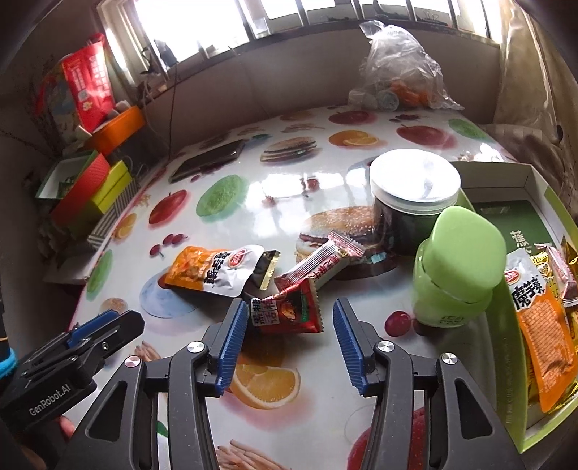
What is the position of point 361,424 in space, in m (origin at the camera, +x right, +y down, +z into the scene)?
(0.044, 0.108, 0.097)

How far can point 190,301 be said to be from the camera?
7.64 inches

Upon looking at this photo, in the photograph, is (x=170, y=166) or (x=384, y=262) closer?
(x=384, y=262)

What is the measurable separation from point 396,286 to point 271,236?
12.6cm

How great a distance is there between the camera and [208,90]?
467 mm

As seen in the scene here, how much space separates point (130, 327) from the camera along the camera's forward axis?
115 millimetres

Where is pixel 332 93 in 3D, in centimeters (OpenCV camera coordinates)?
(11.2, -38.1, 45.1)

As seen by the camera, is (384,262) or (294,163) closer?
(384,262)

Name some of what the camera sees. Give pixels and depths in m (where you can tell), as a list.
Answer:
- long red-and-white bar [325, 259]: 0.162 m
- orange-and-silver pouch [213, 271]: 0.184 m
- dark gold-edged packet [265, 271]: 0.182 m
- orange pouch [545, 347]
- light green lidded container [455, 274]: 0.080 m
- clear lid [412, 202]

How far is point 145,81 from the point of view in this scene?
1.474ft

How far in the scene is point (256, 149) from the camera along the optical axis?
14.87 inches

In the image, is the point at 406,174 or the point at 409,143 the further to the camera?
the point at 409,143

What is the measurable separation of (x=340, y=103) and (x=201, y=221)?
426mm

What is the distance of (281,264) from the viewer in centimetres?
19.4

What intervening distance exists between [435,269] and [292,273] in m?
0.099

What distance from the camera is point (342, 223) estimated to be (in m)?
0.203

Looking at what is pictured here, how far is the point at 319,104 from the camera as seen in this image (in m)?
0.476

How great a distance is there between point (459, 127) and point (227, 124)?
560 millimetres
